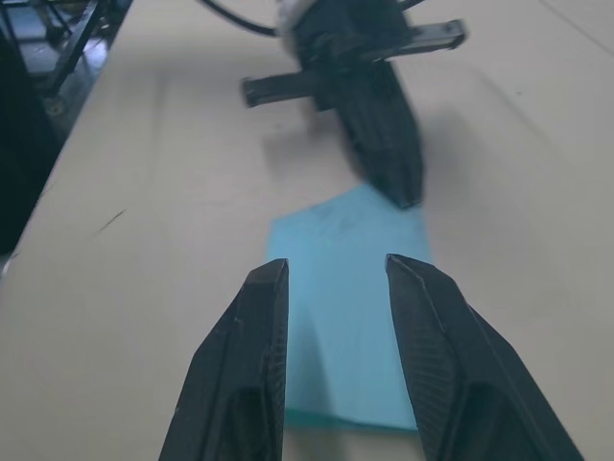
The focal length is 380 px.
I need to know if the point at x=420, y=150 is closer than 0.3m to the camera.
yes
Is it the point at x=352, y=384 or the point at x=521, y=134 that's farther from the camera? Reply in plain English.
Between the point at x=352, y=384 and the point at x=521, y=134, the greater distance from the camera belongs to the point at x=521, y=134.
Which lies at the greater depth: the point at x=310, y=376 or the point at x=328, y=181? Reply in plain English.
Of the two, the point at x=310, y=376 and the point at x=328, y=181, the farther is the point at x=328, y=181.
